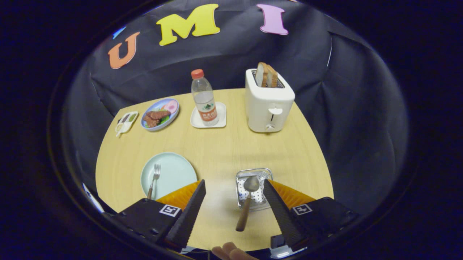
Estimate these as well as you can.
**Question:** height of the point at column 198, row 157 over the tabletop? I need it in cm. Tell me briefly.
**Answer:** Its height is 0.0 cm.

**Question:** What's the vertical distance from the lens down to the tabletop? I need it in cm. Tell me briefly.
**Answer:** The camera is at 33.7 cm.

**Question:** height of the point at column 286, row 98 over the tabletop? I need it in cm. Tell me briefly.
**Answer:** Its height is 16.4 cm.

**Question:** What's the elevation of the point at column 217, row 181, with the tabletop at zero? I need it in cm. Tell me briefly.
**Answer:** It's 0.0 cm up.

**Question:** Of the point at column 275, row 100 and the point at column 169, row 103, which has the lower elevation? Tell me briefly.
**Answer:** The point at column 169, row 103 is lower.

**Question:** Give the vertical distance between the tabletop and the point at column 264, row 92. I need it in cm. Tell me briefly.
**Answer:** Its height is 16.8 cm.

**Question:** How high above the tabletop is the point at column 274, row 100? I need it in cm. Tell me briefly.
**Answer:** Its height is 15.7 cm.

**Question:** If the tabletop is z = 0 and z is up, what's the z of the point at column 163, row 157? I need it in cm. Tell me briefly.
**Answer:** It's 1.7 cm up.

